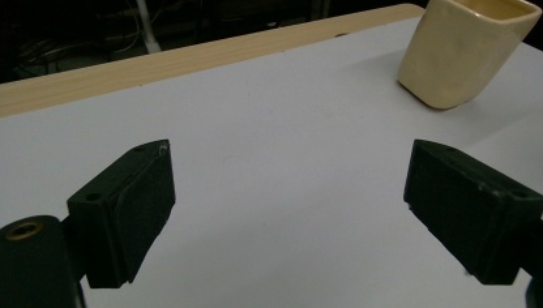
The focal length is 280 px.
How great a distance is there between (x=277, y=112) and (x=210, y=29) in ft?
2.95

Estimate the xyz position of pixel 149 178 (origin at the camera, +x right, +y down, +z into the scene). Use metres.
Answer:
(-0.035, 0.007, 0.082)

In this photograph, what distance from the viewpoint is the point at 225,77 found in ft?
1.20

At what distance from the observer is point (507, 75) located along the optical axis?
1.341 feet

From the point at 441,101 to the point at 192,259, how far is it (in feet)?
1.04

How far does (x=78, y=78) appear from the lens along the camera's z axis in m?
0.38

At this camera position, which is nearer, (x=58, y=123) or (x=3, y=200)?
(x=3, y=200)

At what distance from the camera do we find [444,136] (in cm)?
31.6

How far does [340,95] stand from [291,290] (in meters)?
0.24

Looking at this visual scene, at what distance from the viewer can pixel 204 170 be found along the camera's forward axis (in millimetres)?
266

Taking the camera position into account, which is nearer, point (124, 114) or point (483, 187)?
point (483, 187)

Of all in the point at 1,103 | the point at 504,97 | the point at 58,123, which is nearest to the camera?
the point at 58,123

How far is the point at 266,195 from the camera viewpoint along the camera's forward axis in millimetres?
252

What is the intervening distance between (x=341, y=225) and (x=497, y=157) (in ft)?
0.67

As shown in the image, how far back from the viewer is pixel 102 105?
1.041 feet

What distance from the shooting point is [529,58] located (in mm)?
446

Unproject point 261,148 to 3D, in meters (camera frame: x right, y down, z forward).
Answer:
(-0.010, -0.006, 0.288)

